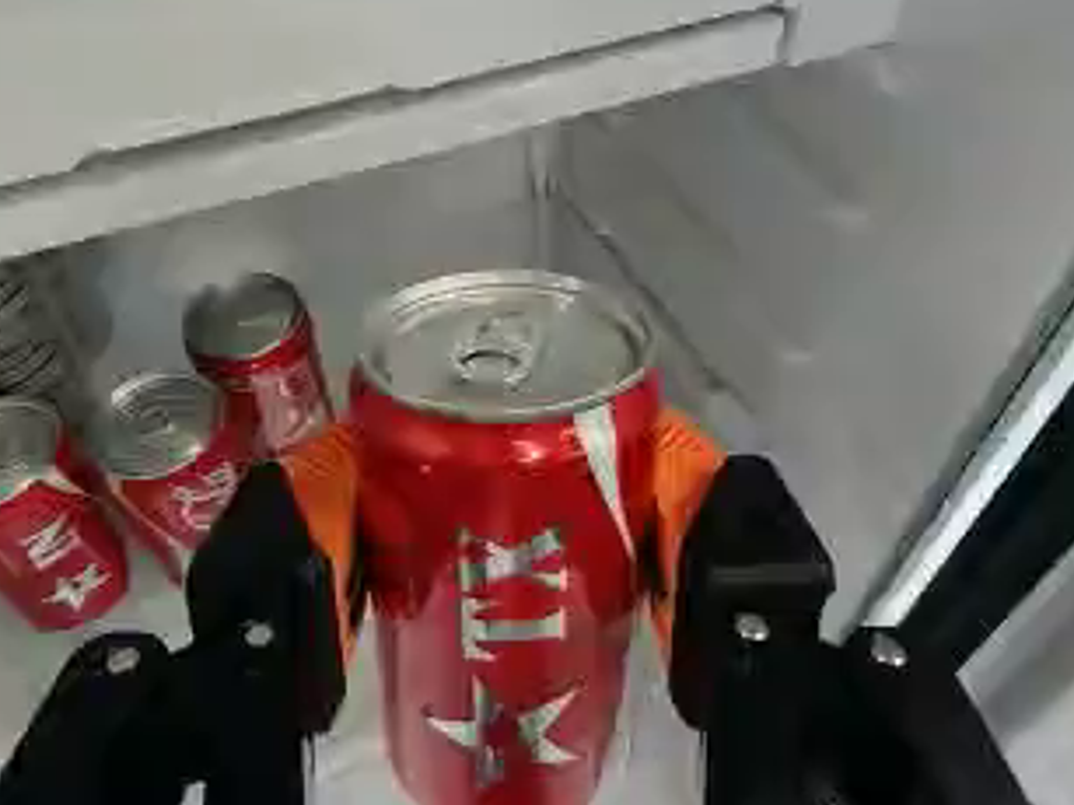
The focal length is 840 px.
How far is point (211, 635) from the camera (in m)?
0.127
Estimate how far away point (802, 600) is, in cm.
13.5
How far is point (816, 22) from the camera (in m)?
0.274
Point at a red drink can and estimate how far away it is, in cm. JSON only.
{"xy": [176, 456], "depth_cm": 32.6}
